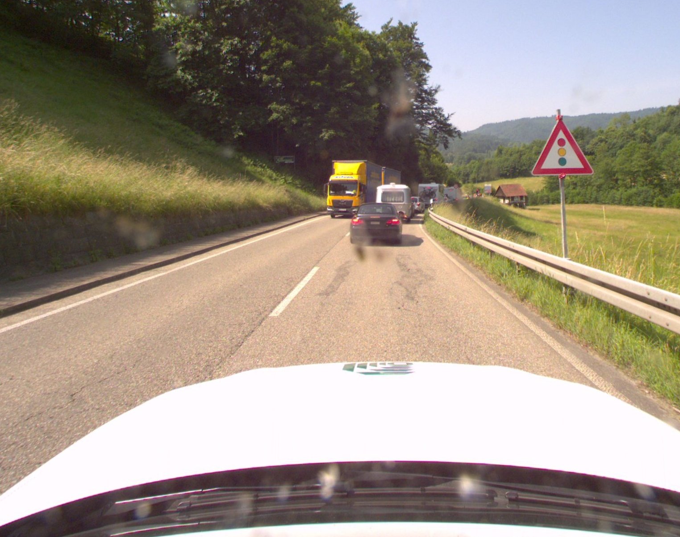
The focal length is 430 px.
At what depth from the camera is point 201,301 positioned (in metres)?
6.95

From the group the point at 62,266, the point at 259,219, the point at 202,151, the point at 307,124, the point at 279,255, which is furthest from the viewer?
the point at 307,124

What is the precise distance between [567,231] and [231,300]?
62345mm

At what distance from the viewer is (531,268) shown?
7004mm

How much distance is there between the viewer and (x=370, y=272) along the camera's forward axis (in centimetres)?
899

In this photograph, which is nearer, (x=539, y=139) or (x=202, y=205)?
(x=539, y=139)

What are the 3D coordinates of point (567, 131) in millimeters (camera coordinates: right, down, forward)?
(2990, -1752, 5260)

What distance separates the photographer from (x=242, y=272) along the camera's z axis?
9284 mm

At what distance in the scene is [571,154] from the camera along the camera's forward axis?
5311 millimetres

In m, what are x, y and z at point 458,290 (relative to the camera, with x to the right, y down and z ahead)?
(1.97, 0.35, 7.13)

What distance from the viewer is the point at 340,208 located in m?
29.3

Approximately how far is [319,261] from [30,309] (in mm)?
5570

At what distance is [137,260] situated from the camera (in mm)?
10885

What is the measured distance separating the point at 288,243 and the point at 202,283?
22.9 feet

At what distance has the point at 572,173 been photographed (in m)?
5.32

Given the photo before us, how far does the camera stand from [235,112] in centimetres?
4198

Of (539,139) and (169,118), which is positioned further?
(169,118)

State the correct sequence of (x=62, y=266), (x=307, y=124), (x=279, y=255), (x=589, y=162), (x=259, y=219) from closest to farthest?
1. (x=589, y=162)
2. (x=62, y=266)
3. (x=279, y=255)
4. (x=259, y=219)
5. (x=307, y=124)

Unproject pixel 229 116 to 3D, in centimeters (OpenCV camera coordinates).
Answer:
(-1087, -1486, 4193)

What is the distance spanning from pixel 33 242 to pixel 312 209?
2690cm

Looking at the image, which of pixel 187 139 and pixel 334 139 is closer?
pixel 187 139

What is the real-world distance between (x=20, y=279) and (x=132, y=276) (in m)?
1.82

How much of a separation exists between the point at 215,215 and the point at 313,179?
27761 mm
